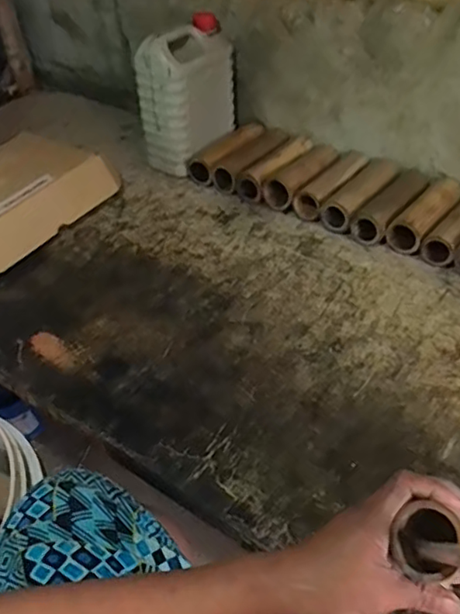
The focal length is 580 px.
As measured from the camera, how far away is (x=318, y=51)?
100.4 cm

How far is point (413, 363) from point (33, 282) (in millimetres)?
580

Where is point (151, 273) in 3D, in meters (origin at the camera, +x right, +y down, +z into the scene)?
(-0.122, -0.052, 0.905)

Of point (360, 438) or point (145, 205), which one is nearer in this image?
point (360, 438)

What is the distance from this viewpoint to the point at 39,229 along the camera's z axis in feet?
3.119

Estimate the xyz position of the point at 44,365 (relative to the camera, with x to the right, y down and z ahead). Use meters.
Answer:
(-0.248, 0.079, 0.765)

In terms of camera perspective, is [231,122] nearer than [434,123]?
No

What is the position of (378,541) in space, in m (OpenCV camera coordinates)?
(0.106, 0.167, 0.401)

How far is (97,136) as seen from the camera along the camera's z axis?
124.8cm

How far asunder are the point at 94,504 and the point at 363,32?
2.700ft

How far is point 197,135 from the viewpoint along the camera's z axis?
1.110 meters

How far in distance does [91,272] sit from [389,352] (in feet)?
1.534

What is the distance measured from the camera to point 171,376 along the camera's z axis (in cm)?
73.9

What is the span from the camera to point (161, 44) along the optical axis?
3.211 ft

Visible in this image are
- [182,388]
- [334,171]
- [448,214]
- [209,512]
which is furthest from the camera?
[334,171]

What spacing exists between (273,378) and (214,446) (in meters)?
0.123

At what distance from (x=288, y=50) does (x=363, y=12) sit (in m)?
0.133

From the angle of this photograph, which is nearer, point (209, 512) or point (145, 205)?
point (209, 512)

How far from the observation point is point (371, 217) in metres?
0.900

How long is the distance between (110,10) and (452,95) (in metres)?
0.736

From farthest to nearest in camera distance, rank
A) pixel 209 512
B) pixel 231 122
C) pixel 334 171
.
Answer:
pixel 231 122 → pixel 334 171 → pixel 209 512

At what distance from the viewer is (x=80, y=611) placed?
0.369m

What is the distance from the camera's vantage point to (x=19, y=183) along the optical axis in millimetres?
989
